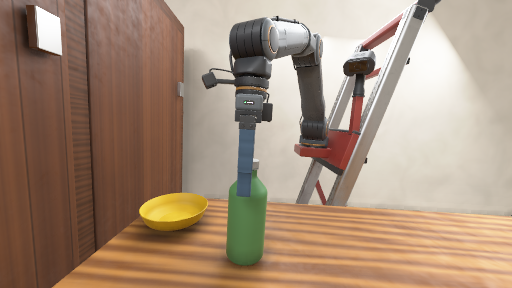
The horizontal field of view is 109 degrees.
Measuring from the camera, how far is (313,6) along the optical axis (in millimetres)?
1944

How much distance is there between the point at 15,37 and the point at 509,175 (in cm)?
406.8

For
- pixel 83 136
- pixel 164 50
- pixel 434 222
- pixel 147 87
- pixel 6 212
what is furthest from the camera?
pixel 164 50

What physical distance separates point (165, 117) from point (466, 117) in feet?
10.340

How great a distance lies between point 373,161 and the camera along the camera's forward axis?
84.28 inches

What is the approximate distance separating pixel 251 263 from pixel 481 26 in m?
3.260

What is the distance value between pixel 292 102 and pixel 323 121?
1.190 m

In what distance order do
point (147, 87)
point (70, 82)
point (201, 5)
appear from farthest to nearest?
point (201, 5), point (147, 87), point (70, 82)

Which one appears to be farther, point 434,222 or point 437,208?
point 437,208

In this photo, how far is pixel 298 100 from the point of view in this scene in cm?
206.0

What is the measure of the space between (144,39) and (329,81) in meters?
1.754

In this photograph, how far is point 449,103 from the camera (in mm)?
2060

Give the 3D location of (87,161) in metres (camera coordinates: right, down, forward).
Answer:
(-0.720, 0.075, 0.785)

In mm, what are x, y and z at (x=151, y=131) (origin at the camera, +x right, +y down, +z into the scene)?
(-703, -84, 1234)

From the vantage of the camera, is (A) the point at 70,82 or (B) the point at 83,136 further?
(B) the point at 83,136

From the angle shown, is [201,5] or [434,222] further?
[201,5]

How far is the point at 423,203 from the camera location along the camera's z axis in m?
2.200

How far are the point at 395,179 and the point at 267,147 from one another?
1.560 meters

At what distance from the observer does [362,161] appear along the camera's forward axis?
0.802 meters

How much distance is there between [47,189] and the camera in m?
0.629

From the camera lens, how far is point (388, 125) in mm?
2091

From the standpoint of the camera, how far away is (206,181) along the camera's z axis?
2.174 metres

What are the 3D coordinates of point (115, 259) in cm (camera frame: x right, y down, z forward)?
(-29.3, 24.1, 38.3)
